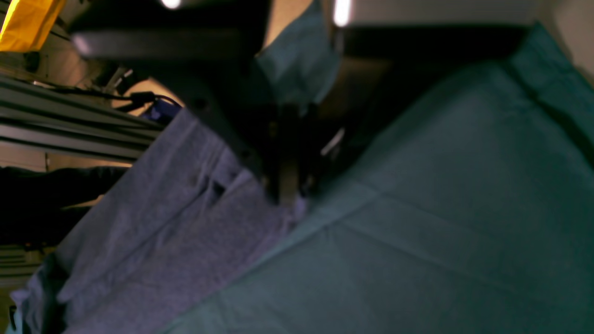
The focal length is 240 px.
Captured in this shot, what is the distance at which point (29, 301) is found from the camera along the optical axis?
41.2cm

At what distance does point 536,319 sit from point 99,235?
45.2 cm

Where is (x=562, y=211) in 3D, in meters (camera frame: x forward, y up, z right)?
(0.130, -0.024, 0.141)

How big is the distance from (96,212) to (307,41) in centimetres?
35.9

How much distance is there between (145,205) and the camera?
310mm

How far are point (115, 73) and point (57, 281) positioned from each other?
80.81 inches

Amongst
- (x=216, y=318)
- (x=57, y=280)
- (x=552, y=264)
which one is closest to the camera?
(x=552, y=264)

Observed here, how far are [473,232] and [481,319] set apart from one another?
0.158 feet

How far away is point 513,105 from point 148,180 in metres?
0.356

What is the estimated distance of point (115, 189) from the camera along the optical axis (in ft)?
1.098

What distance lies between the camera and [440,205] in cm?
15.7

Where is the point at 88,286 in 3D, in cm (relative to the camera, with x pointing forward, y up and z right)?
(34.3, -16.4, -28.4)

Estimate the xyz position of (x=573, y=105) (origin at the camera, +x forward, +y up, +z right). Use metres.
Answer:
(0.131, 0.033, 0.151)

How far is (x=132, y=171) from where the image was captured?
0.323 metres

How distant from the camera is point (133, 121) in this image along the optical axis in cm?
41.3

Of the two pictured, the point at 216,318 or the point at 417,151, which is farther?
the point at 216,318

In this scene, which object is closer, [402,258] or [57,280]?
[402,258]

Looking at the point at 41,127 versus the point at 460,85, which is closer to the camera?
the point at 460,85

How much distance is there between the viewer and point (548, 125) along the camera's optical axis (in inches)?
5.42

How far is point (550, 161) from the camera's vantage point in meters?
0.136

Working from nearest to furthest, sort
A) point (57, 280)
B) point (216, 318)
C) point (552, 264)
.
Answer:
1. point (552, 264)
2. point (216, 318)
3. point (57, 280)

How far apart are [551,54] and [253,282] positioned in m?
0.258

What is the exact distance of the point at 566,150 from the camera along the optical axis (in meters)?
0.132
